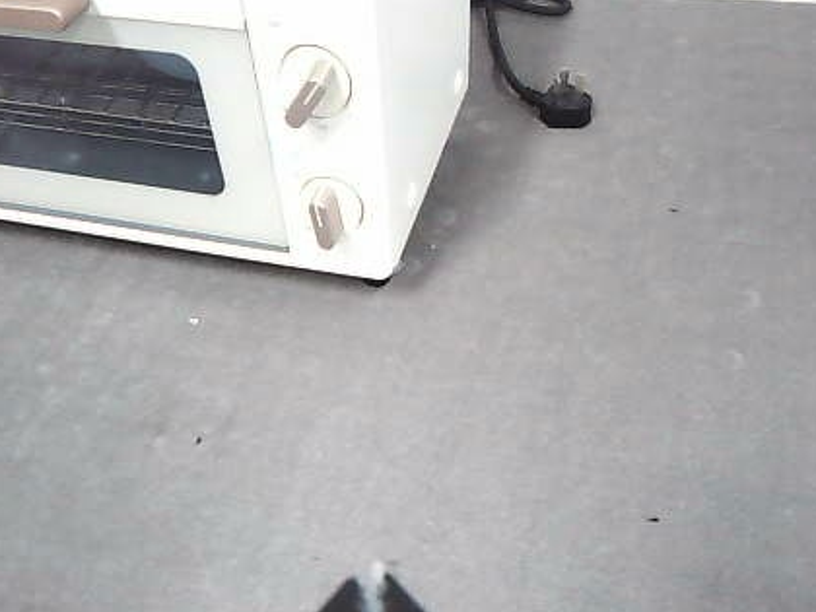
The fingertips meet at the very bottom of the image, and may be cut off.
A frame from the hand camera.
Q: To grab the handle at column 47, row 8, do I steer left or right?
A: Left.
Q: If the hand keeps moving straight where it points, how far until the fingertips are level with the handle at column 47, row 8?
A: 33.4 cm.
